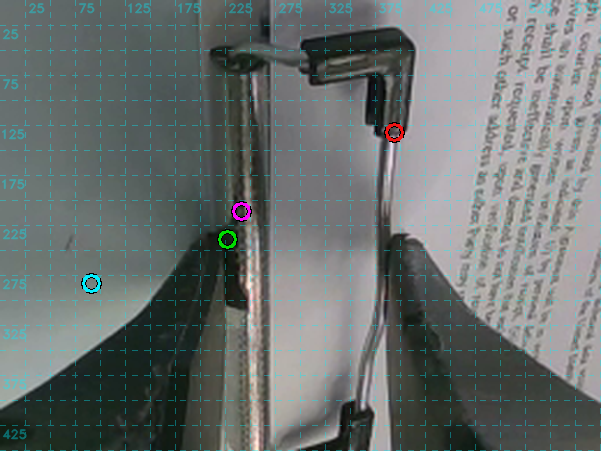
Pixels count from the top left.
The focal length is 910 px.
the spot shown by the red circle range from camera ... 0.148 m
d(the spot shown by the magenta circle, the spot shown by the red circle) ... 0.029 m
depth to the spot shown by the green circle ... 0.142 m
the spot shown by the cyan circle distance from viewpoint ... 0.141 m
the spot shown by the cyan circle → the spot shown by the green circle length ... 0.022 m
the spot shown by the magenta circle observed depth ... 0.140 m
